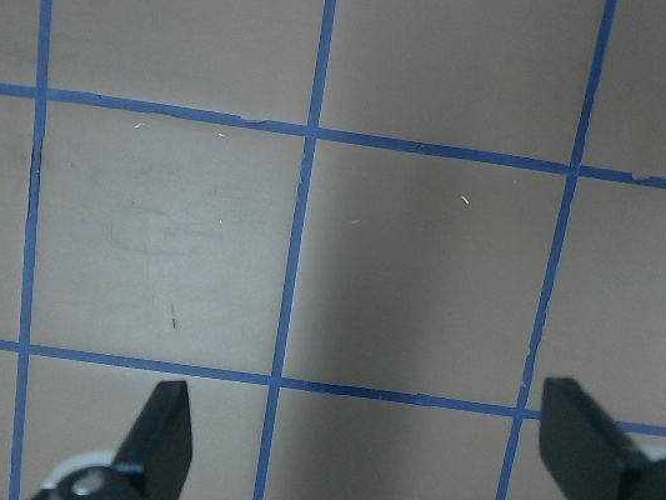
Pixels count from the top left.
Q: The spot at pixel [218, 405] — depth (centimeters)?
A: About 56 centimeters
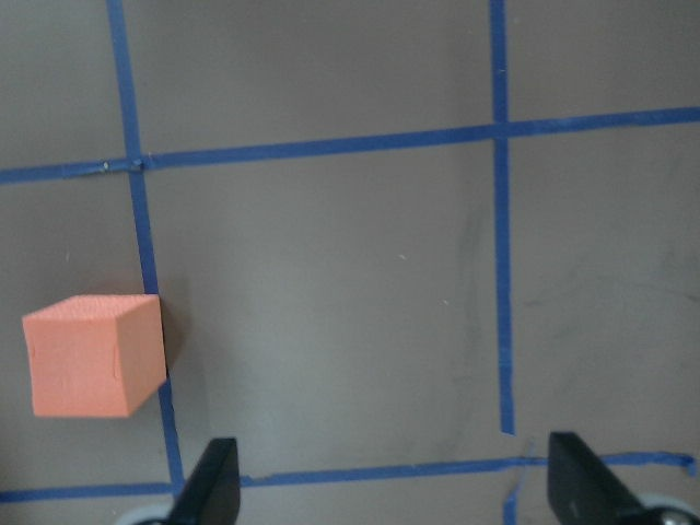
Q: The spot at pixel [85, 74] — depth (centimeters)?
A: About 33 centimeters
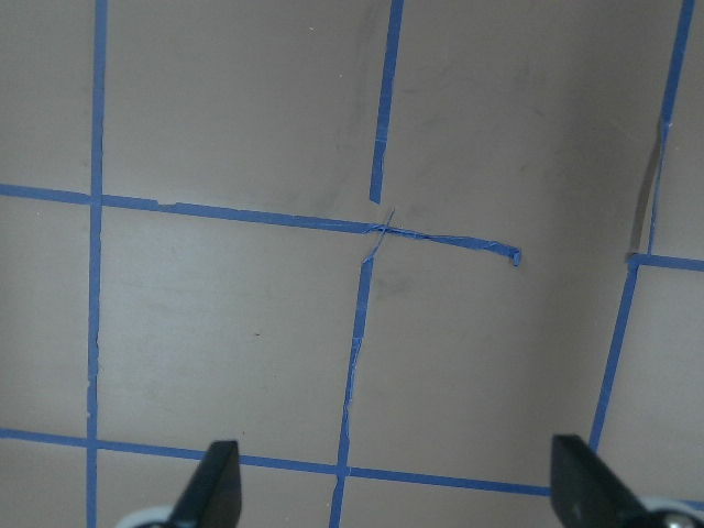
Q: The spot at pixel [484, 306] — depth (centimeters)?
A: About 47 centimeters
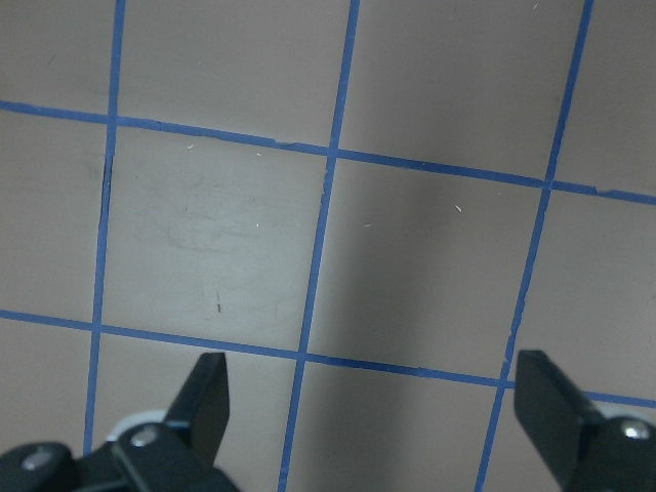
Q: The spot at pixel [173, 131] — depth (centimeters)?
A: About 52 centimeters
